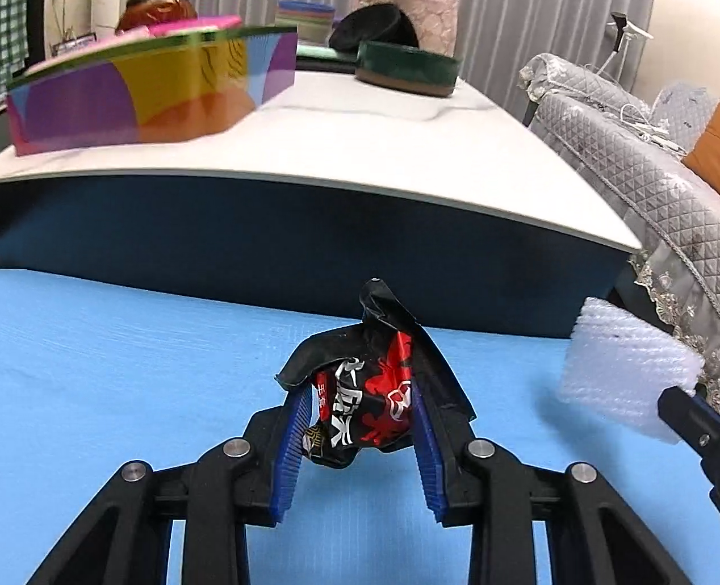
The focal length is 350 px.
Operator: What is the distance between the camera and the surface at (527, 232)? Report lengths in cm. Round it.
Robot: about 18 cm
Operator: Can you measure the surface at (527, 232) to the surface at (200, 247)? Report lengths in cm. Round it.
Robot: about 20 cm
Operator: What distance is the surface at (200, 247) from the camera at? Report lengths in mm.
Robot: about 202 mm
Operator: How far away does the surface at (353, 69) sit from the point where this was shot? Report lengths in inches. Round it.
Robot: about 18 in
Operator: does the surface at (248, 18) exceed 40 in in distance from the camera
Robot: yes
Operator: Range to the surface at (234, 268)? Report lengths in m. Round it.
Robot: about 0.21 m
